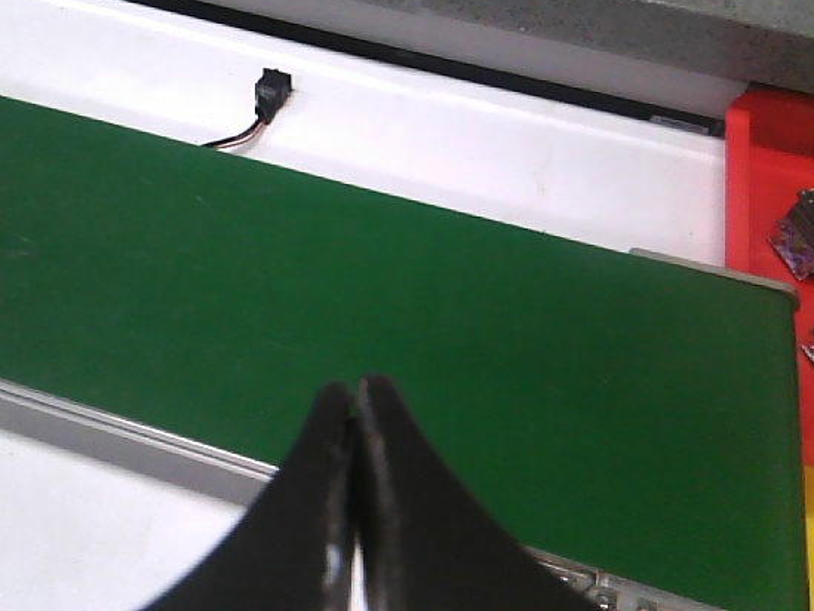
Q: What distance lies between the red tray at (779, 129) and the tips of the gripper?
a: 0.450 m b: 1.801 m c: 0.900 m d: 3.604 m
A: a
